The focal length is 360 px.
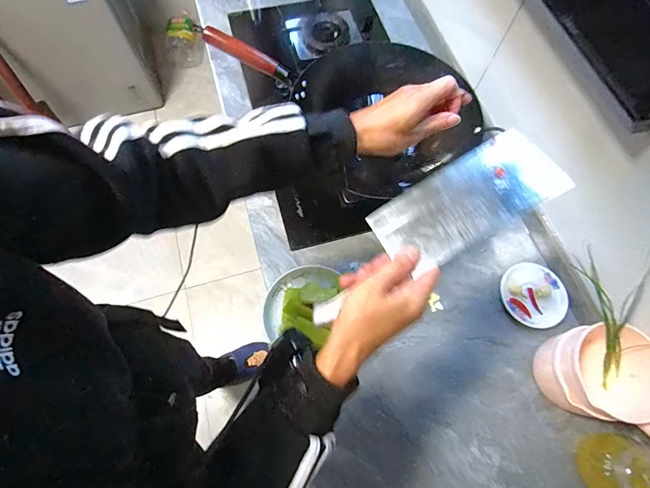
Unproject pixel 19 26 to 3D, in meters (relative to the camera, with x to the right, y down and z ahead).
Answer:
(-1.044, -0.744, 1.240)

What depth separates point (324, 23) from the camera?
3.058ft

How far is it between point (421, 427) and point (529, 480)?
186mm

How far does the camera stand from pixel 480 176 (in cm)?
38.3

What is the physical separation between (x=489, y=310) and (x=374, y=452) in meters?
0.344

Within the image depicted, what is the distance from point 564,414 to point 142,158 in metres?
0.767

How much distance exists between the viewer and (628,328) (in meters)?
0.577

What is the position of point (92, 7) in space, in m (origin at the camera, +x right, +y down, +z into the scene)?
(-0.818, -0.833, 1.279)

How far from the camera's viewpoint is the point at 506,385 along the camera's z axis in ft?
2.180

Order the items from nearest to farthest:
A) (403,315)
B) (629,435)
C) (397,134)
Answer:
(403,315), (397,134), (629,435)

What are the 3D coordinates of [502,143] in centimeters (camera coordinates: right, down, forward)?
(18.8, -10.6, 38.3)

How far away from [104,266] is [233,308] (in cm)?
50.6

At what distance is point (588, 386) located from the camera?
0.619 meters

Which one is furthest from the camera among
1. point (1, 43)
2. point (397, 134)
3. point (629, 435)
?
point (1, 43)

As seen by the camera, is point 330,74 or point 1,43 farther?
point 1,43

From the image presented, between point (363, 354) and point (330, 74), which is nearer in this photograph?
point (363, 354)

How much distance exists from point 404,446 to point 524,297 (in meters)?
0.365

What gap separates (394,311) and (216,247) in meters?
1.279

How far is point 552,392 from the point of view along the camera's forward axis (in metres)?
0.645

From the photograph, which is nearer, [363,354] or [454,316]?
[363,354]

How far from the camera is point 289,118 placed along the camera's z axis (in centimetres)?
37.5

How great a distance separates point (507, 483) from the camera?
601 millimetres

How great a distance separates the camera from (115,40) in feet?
4.557
